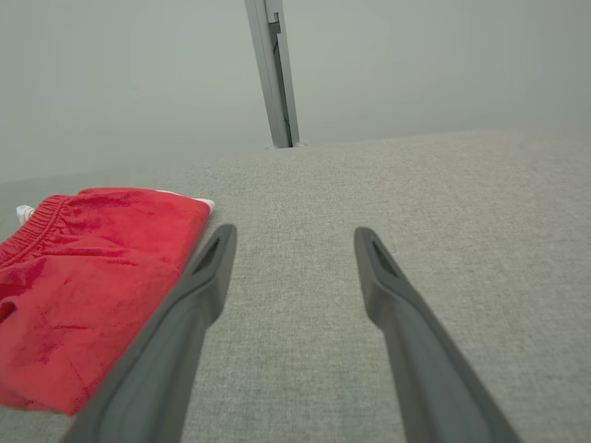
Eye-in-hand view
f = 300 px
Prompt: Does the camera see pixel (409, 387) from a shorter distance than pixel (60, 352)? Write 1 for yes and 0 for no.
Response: 1

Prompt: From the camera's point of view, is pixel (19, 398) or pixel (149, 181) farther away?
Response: Pixel (149, 181), it's more distant.

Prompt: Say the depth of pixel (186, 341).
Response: Roughly 6.8 centimeters from the viewpoint.

